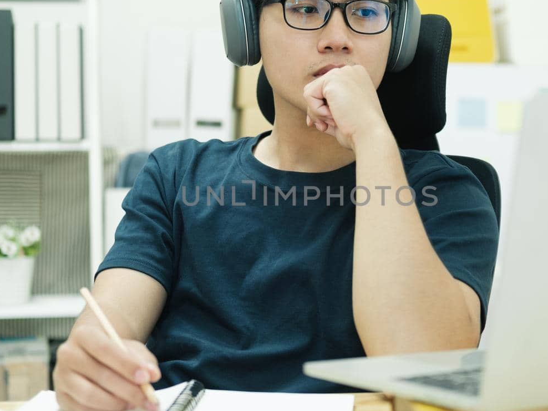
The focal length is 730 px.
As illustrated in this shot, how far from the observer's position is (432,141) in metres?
1.13

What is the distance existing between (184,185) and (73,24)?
990 millimetres

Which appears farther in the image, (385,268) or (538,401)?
(385,268)

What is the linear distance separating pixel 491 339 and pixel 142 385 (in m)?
0.36

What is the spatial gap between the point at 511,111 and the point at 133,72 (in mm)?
1242

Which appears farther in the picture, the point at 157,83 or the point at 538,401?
the point at 157,83

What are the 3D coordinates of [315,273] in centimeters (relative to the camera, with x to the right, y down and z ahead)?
(6, 9, 99)

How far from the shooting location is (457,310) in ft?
2.64

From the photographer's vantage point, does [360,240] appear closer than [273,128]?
Yes

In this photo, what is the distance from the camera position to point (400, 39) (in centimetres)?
104

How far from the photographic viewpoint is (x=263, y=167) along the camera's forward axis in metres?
1.08

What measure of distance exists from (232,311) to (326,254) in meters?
0.15

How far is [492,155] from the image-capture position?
2259mm

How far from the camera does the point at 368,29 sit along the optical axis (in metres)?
1.02

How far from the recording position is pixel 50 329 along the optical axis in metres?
2.22

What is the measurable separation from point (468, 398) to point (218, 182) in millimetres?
704

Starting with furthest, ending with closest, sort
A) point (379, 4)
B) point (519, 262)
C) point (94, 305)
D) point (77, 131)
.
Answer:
point (77, 131)
point (379, 4)
point (94, 305)
point (519, 262)

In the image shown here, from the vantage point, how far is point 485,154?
2.26 metres

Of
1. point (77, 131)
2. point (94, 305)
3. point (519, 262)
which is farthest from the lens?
point (77, 131)

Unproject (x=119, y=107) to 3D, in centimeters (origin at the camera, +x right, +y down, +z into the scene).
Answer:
(-52, -33, 248)

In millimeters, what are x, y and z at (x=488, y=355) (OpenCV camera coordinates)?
(124, 86, 419)

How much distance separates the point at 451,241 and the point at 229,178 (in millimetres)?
343

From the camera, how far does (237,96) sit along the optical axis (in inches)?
89.1
